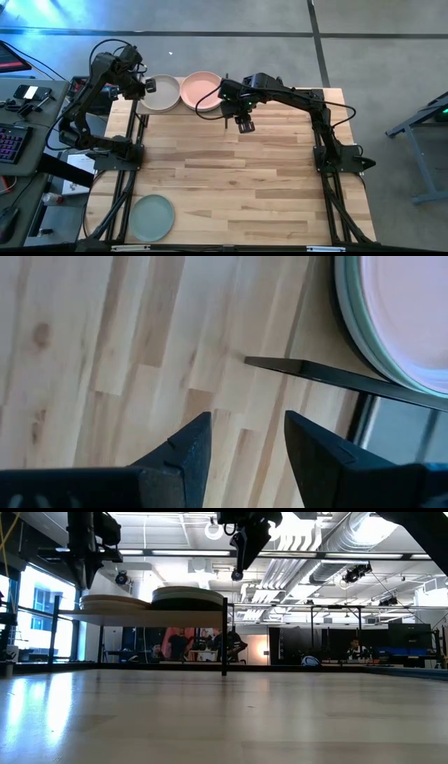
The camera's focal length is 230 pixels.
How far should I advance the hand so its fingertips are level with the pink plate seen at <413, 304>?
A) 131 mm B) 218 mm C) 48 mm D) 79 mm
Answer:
D) 79 mm
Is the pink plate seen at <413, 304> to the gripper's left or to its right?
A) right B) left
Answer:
A) right
